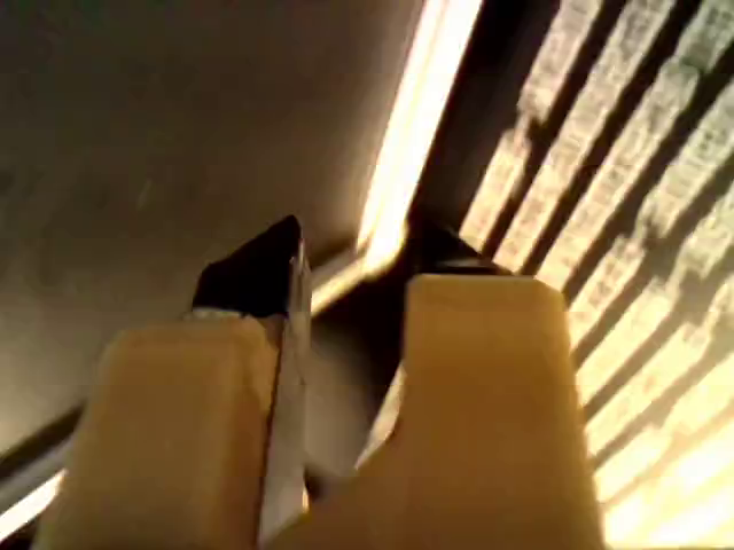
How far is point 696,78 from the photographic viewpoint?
1.279 feet

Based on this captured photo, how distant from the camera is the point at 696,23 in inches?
14.74
